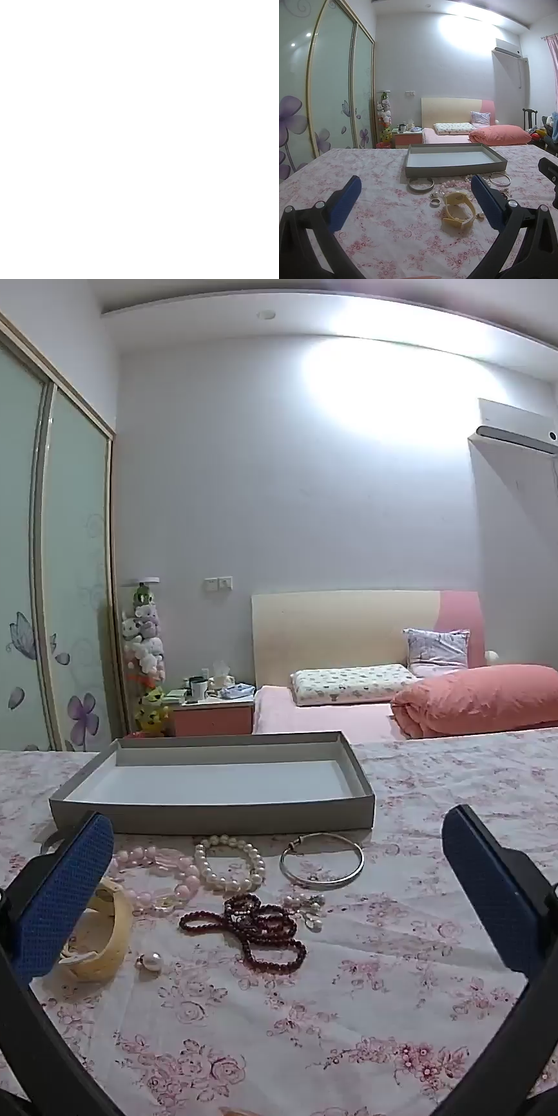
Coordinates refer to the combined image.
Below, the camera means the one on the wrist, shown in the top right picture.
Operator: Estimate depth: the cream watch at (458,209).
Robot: It's about 23.2 centimeters away.
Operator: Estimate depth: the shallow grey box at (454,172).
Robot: It's about 35.2 centimeters away.
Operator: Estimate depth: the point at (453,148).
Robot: It's about 54.0 centimeters away.
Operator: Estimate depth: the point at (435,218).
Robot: It's about 21.4 centimeters away.
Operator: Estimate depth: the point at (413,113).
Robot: It's about 237.2 centimeters away.
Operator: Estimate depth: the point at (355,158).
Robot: It's about 47.7 centimeters away.
